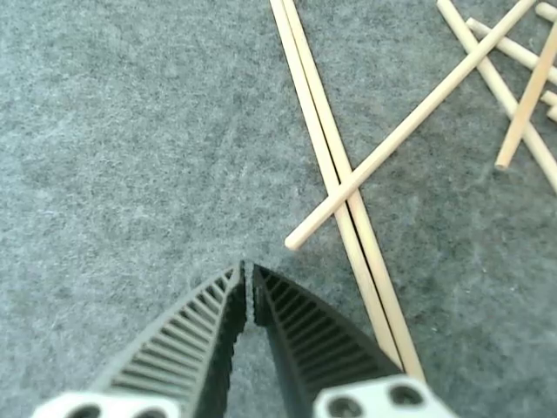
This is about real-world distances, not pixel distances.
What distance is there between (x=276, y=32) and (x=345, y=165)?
7.1 centimetres

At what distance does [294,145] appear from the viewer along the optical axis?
6.49 inches

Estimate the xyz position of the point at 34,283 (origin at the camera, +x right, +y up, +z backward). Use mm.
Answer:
(-92, -28, -150)

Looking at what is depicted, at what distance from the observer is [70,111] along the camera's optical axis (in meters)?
0.17

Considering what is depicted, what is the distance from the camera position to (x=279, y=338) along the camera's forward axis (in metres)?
0.10

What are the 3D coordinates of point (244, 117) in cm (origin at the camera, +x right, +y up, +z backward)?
(-1.4, 3.9, -16.8)

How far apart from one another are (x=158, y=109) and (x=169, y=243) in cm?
5.9

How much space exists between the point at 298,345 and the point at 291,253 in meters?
0.06

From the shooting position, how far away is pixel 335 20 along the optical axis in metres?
0.18

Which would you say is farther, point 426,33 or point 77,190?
point 426,33

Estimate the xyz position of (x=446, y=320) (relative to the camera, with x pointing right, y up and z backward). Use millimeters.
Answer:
(64, -41, -147)

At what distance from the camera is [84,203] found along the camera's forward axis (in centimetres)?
15.8

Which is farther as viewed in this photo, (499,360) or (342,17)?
(342,17)

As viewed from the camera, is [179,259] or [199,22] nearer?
[179,259]

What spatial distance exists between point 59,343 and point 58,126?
0.288 ft

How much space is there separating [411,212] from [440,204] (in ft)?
0.04

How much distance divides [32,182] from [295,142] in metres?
0.11

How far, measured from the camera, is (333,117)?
0.17m

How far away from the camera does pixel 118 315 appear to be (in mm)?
147

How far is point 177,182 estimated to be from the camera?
0.16 m

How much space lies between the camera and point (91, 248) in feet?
0.50
